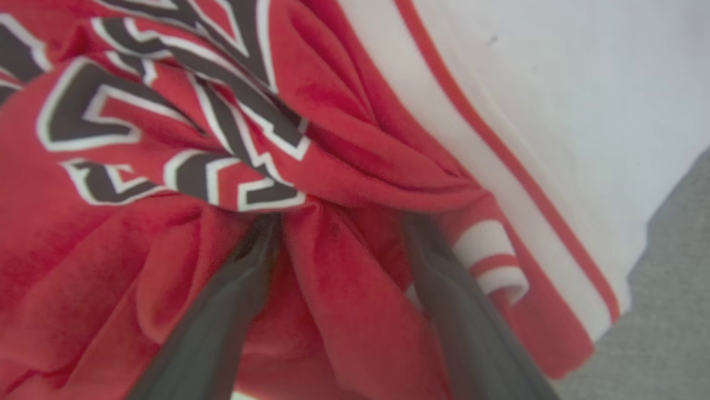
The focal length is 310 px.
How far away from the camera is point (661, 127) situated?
8.0cm

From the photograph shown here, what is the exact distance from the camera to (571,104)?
8.2 centimetres

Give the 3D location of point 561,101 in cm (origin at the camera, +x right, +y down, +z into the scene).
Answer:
(5.6, -2.7, 8.2)

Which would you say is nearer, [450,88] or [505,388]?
[505,388]

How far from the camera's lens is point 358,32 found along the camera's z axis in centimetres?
8.5

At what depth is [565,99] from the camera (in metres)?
0.08

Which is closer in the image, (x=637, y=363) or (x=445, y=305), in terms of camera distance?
(x=445, y=305)

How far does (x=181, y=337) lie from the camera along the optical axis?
6.2 cm

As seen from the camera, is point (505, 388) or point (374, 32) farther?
point (374, 32)

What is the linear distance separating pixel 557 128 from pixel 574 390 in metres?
0.09

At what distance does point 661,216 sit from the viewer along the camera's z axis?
0.285 ft

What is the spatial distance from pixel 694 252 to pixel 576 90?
0.210ft

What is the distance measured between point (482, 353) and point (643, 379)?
3.59 inches

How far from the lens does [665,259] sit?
3.55 inches

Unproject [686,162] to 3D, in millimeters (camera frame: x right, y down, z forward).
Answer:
(93, -10, 83)

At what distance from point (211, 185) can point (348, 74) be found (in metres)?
0.05

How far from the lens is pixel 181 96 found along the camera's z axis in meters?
0.09

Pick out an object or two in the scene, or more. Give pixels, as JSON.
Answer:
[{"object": "garment", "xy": [108, 263]}]
